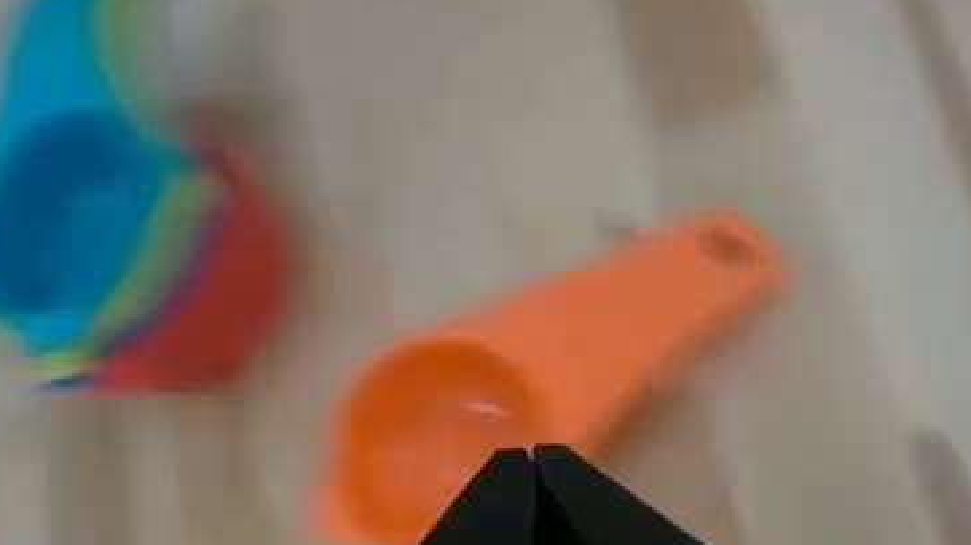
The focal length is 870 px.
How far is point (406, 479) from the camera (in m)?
0.223
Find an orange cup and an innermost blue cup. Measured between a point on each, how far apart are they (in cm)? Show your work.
Orange cup: at (529, 374), depth ≈ 21.0 cm
Innermost blue cup: at (76, 181), depth ≈ 24.5 cm
Offset in the image plane ≈ 13.5 cm
Depth offset = 24.5 - 21.0 = 3.5 cm
Straight-line distance = √(offset in the image plane² + depth offset²) = √(13.5² + 3.5²) = 13.9 cm
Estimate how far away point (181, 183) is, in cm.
22.6
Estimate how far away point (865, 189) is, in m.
0.230
